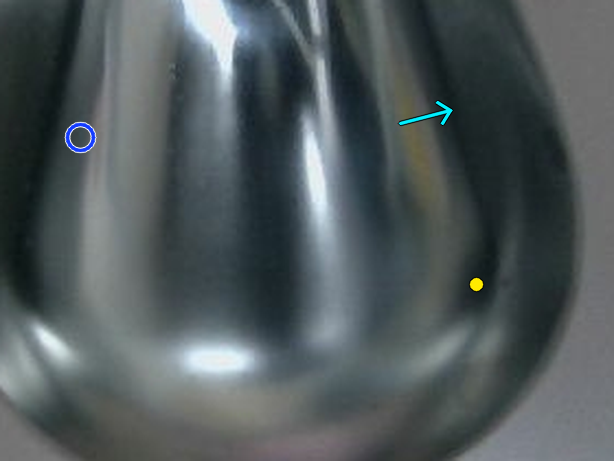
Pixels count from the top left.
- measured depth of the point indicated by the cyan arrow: 13 centimetres
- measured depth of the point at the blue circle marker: 13 centimetres
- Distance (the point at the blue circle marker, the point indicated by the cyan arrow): 5 centimetres
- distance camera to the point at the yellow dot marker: 13 centimetres
